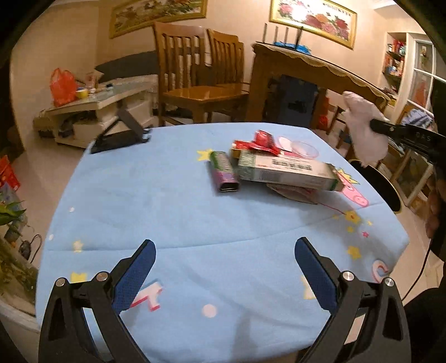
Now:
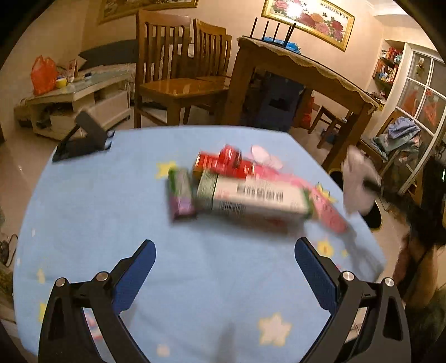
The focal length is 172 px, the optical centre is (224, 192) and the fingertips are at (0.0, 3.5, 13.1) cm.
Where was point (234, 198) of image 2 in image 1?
[271, 169]
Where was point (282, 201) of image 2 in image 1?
[311, 172]
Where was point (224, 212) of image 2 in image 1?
[263, 183]
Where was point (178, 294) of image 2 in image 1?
[227, 252]
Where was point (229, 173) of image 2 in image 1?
[265, 150]
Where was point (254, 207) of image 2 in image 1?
[289, 176]
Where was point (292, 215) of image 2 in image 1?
[321, 184]
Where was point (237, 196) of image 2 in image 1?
[274, 167]
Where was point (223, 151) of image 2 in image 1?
[258, 133]
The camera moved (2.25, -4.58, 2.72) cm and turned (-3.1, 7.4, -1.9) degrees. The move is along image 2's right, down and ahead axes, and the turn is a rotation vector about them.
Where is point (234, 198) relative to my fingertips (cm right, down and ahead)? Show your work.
Same point in image 1: (271, 169)
Lens distortion: small
With the camera's turn undone = (271, 169) rotated by (3.1, -7.4, 1.9) degrees = (249, 161)
Shift in y = 161 - 198 = -37 px
Pixels from centre = 161 - 192 = -31 px
Depth = (focal length · move down - pixels from centre · move ahead) / shift = (172 · (-4.58) - (-31) · 2.72) / (-37) = (-787.76 - (-84.32)) / (-37) = -703.44 / (-37) = 19.0 cm
Right of the camera = (x - centre x) · depth / focal length = (234 - 224) · 19.0 / 172 = 1.1 cm
Down from the camera = (y - centre y) · depth / focal length = (198 - 192) · 19.0 / 172 = 0.7 cm
Offset = (right, down, depth) - fingertips = (1.1, 0.7, 19.0) - (0.0, 3.5, 13.1) = (1.1, -2.8, 5.9) cm
Would the fingertips close on that exact spot? no
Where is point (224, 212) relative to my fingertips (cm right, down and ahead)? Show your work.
Same point in image 1: (263, 183)
Lens distortion: small
With the camera's turn undone = (263, 183) rotated by (3.1, -7.4, 1.9) degrees = (241, 175)
Shift in y = 175 - 212 = -37 px
Pixels from centre = 175 - 192 = -17 px
Depth = (focal length · move down - pixels from centre · move ahead) / shift = (172 · (-4.58) - (-17) · 2.72) / (-37) = (-787.76 - (-46.24)) / (-37) = -741.52 / (-37) = 20.0 cm
Right of the camera = (x - centre x) · depth / focal length = (224 - 224) · 20.0 / 172 = 0.0 cm
Down from the camera = (y - centre y) · depth / focal length = (212 - 192) · 20.0 / 172 = 2.3 cm
Offset = (right, down, depth) - fingertips = (0.0, 2.3, 20.0) - (0.0, 3.5, 13.1) = (0.0, -1.2, 6.9) cm
Would the fingertips close on that exact spot? no
